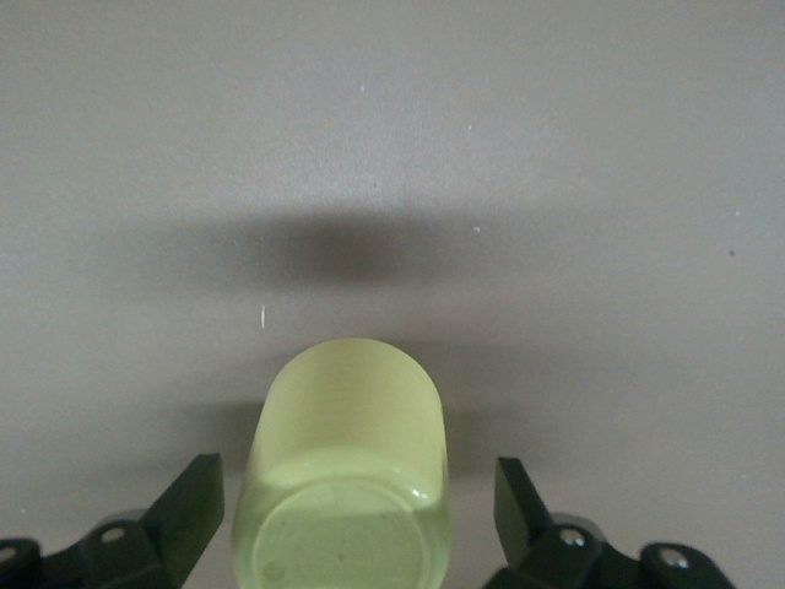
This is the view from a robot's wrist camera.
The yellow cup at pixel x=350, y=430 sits 4.5 centimetres from the gripper's fingertips.
